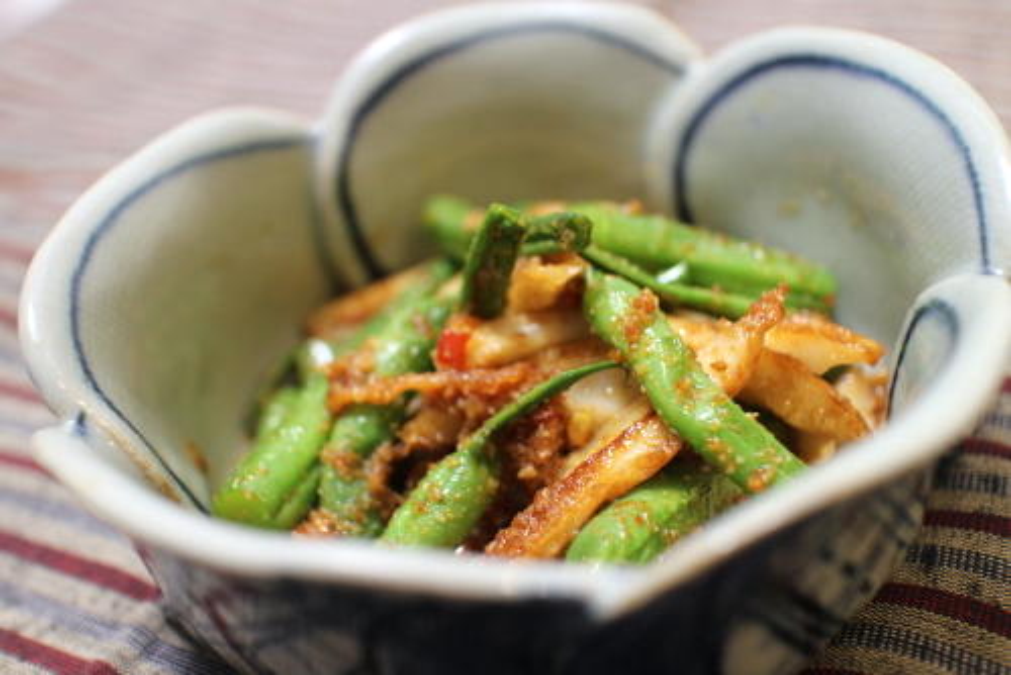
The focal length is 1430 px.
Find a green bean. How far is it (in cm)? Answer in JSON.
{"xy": [668, 253], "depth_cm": 18.1}
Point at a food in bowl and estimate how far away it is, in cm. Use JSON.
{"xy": [555, 391], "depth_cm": 16.1}
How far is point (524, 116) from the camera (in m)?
0.213
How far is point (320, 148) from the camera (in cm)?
20.7
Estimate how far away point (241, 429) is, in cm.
20.1
